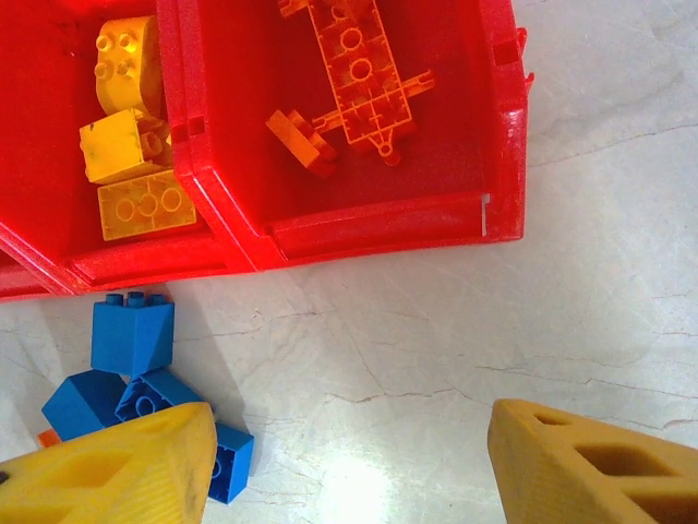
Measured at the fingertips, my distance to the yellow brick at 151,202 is twenty centimetres.
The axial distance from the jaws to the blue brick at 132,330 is thirteen centimetres.
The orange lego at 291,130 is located fifteen centimetres from the end effector's fingertips.
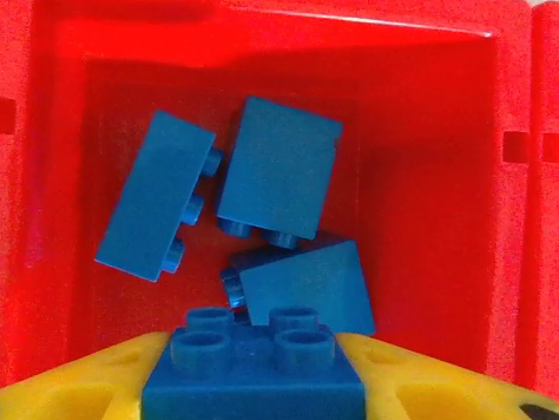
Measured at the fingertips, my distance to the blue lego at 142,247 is six centimetres.
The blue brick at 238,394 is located three centimetres from the end effector's fingertips.
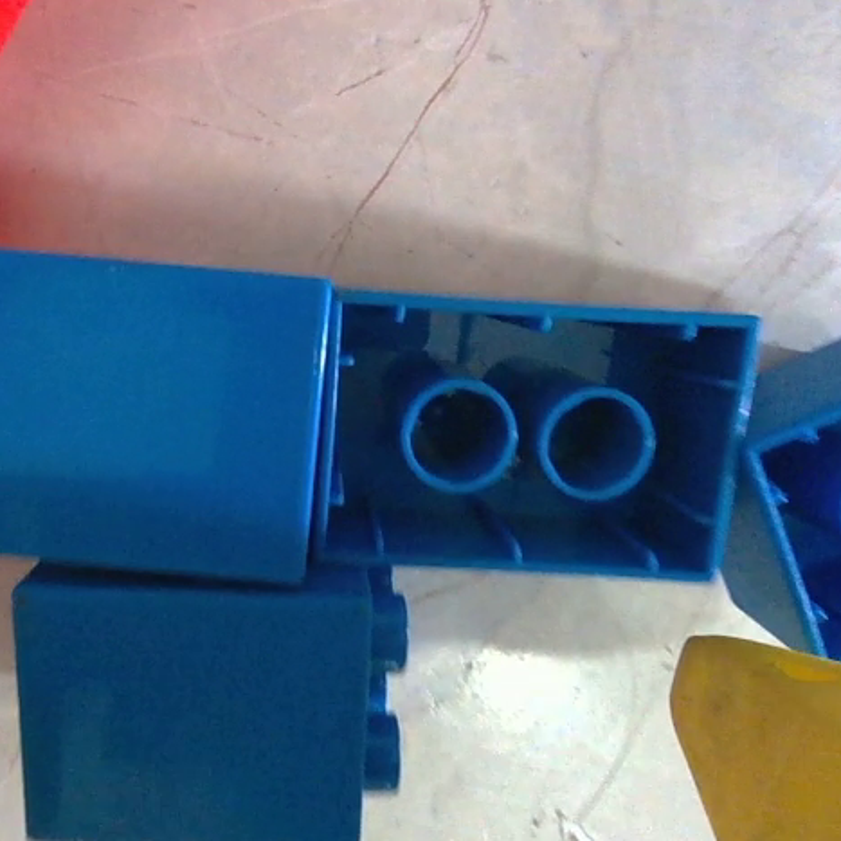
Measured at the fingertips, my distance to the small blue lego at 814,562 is seven centimetres.
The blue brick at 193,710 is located two centimetres from the end effector's fingertips.
